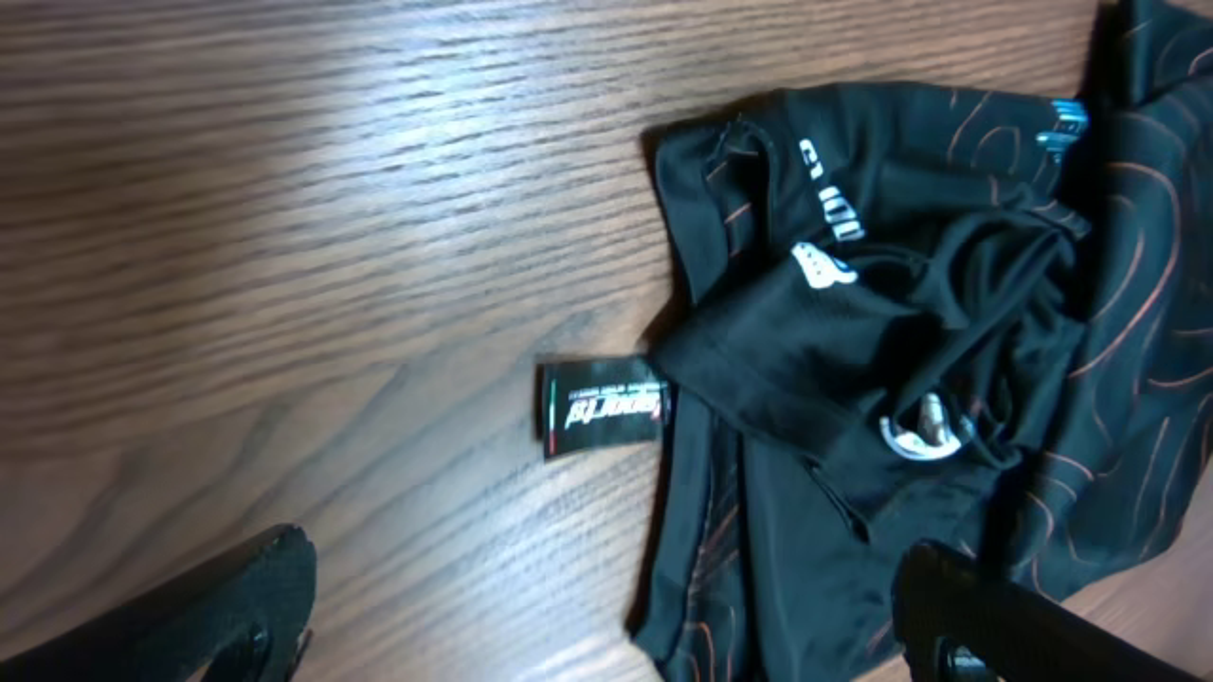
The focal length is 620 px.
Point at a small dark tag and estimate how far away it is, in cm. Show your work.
Position in the image: (603, 394)
Edges: (600, 360), (608, 444)
Apparent size = √((608 - 600)² + (444 - 360)²) = 84 px
Real size ≈ 2.7 cm
Depth = focal length · real size / apparent size = 620 · 2.7 / 84 = 19.9 cm
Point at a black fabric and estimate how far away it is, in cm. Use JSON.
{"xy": [1033, 362], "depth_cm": 23.5}
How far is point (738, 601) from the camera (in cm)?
23.5
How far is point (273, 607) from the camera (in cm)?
8.4
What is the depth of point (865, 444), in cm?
23.4
